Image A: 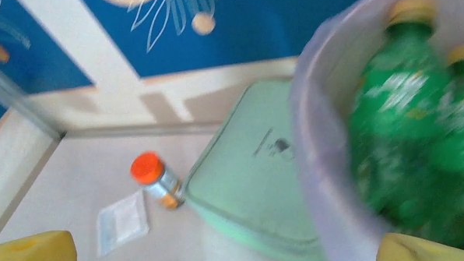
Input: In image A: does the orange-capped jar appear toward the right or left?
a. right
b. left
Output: b. left
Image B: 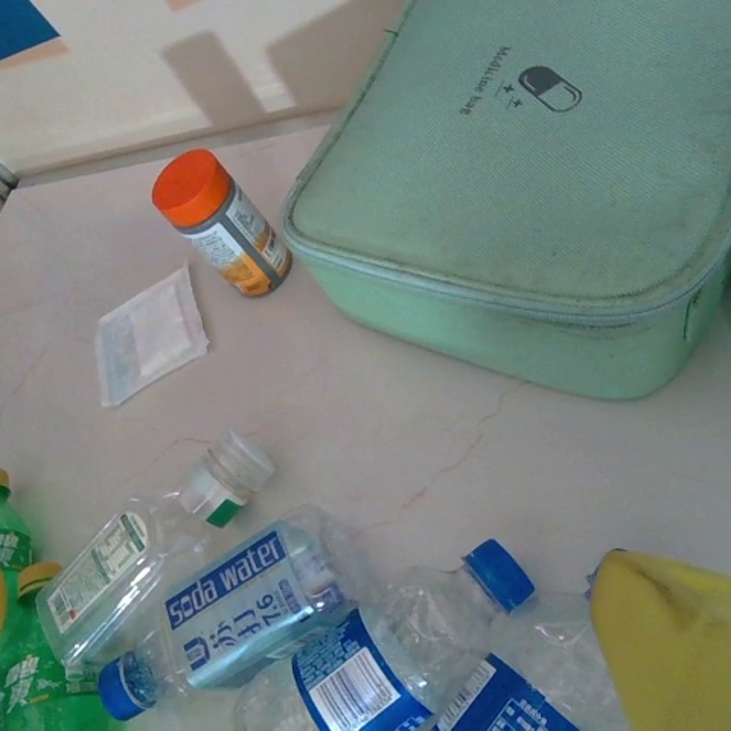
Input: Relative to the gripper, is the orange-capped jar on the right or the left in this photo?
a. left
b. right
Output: a. left
